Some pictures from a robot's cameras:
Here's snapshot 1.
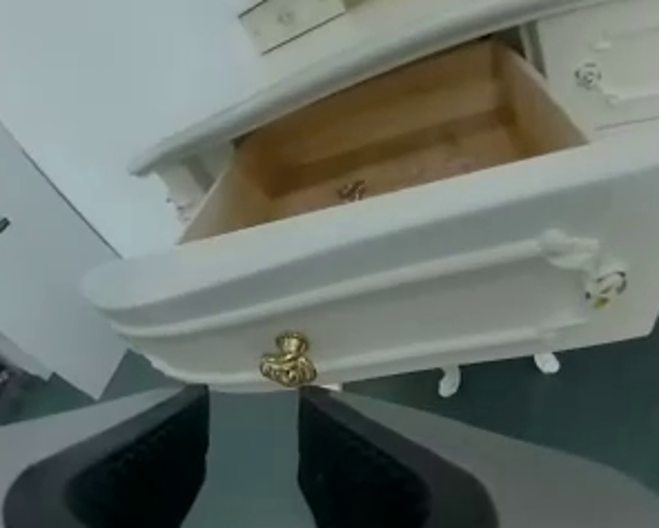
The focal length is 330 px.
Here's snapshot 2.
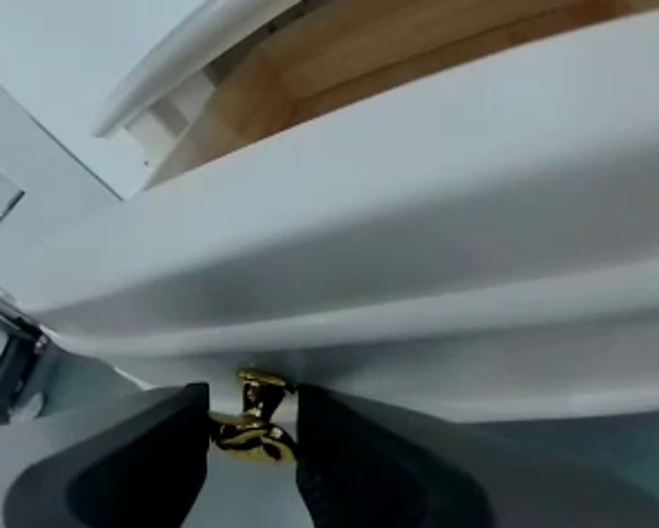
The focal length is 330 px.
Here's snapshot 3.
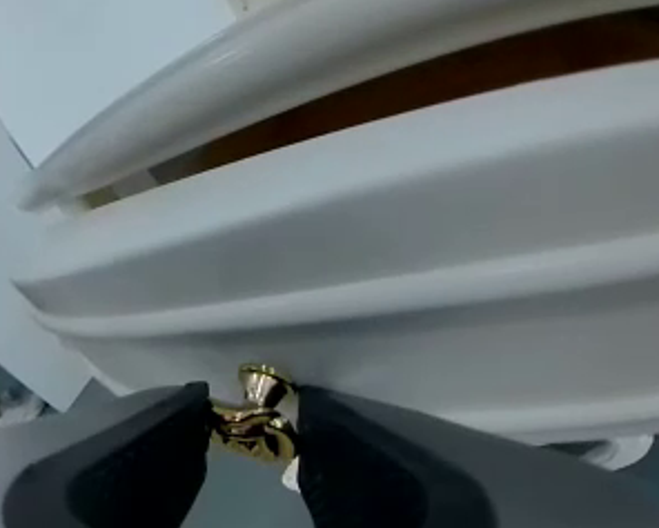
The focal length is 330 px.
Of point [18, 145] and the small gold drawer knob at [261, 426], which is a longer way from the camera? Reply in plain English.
point [18, 145]
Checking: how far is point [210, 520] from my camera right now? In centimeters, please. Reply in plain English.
60.7cm from the camera.
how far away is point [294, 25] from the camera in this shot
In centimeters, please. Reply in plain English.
It's roughly 8.0cm from the lens.
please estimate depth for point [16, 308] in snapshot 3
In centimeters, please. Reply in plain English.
Around 87.7cm.
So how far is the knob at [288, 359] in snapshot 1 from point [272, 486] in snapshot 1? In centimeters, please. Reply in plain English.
They're about 80.3cm apart.
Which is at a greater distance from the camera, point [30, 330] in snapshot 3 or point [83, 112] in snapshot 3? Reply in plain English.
Point [30, 330] in snapshot 3, by depth.
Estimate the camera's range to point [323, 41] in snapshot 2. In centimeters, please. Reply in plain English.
24.7cm, roughly.
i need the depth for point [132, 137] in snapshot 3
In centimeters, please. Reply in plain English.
Point [132, 137] in snapshot 3 sits about 11.5cm away.
